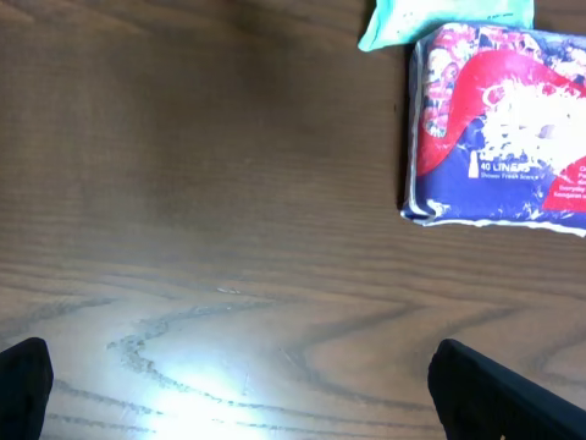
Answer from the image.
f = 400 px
How far must you still advance to be level with the pale green packet at 405,18? Use mm. No need to be exact.
=> 253
Should the jaws be shifted right to match up with the pale green packet at 405,18?
=> yes
In camera terms, does the TCP go up or down to point at the pale green packet at 405,18?
=> up
